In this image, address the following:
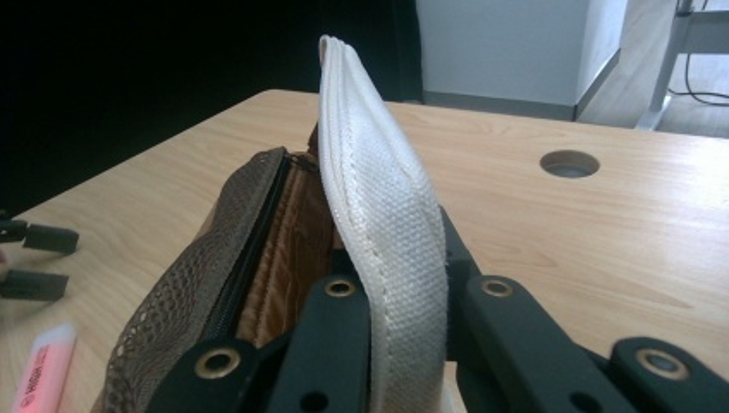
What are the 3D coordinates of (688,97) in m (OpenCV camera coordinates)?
(1.385, -0.464, 1.583)

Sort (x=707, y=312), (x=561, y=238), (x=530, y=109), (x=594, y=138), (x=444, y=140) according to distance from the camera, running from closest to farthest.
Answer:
(x=707, y=312), (x=561, y=238), (x=594, y=138), (x=444, y=140), (x=530, y=109)

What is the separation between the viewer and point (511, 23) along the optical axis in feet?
5.280

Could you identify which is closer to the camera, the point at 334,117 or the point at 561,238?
the point at 334,117

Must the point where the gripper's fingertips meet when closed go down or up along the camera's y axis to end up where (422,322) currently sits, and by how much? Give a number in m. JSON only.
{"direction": "down", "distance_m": 0.017}

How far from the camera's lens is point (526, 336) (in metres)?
0.059

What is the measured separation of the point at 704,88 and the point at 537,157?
1.872 m

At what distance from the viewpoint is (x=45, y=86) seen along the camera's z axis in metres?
0.556

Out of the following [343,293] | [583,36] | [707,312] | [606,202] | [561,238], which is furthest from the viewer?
[583,36]

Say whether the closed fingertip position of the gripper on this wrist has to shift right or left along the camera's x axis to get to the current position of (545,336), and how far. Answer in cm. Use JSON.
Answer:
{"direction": "right", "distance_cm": 2.0}

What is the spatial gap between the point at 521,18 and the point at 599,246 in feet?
5.357

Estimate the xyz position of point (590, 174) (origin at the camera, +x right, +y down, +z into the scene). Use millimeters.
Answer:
(202, -28, 330)

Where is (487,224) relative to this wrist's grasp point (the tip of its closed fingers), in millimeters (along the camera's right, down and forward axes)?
(90, 8, 188)

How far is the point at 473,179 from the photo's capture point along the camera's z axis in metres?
0.355

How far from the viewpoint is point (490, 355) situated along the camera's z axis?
60mm

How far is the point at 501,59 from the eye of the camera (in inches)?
67.63

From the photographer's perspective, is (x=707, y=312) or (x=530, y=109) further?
(x=530, y=109)

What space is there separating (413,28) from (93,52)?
1528 mm

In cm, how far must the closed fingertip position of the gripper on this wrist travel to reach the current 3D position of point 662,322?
19.6

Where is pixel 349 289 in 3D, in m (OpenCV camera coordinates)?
(-0.003, 0.017, 0.074)

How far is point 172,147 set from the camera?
57.2cm

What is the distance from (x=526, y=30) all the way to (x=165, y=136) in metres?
1.521

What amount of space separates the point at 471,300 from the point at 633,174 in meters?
0.328

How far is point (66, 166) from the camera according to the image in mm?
585

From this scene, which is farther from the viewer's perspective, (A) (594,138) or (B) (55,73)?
(B) (55,73)

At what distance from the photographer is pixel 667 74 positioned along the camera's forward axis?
143.6cm

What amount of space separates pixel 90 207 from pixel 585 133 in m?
0.577
